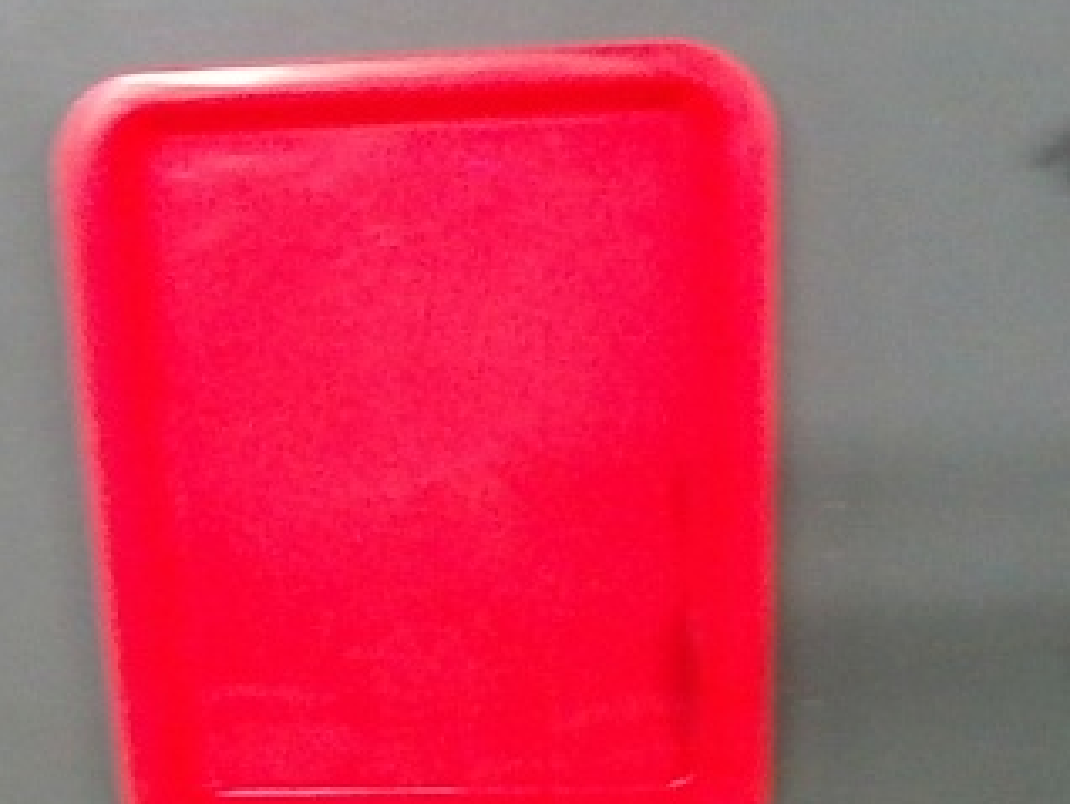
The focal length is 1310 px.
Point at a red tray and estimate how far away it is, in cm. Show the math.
Pixel: (425, 317)
Opposite edges: (88, 475), (770, 451)
Size in pixels = sqrt((770 - 88)**2 + (475 - 451)**2) = 682 px
Physical size ~ 27.3 cm
Distance = focal length * physical size / size in pixels = 1310 * 27.3 / 682 = 52.4 cm
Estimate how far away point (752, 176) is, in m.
0.489
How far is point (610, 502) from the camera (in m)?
0.535
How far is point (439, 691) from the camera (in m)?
0.557
